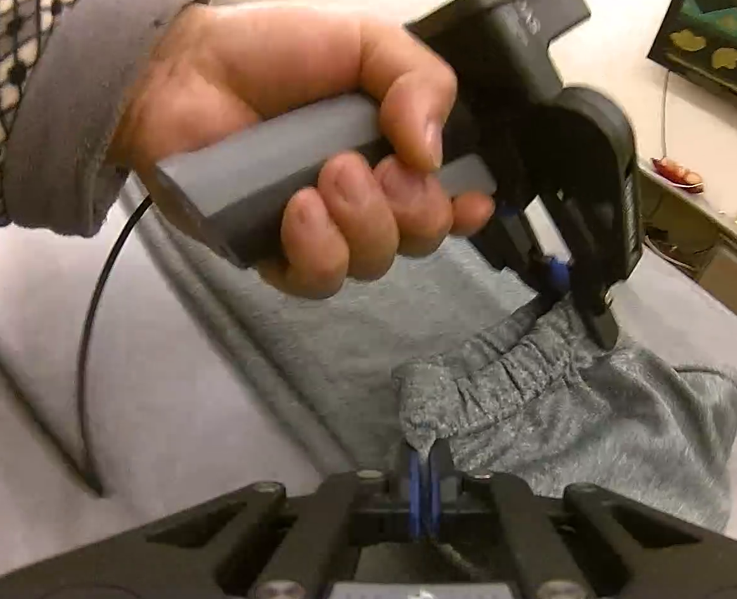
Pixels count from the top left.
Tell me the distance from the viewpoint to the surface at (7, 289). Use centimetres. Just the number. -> 22.7
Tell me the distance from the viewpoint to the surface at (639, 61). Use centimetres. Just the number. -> 155.4
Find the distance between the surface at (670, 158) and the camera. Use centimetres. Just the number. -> 157.5
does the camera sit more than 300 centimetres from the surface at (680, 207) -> No.
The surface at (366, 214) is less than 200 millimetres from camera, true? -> Yes.
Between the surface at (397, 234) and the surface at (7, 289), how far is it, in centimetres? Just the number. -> 24.0
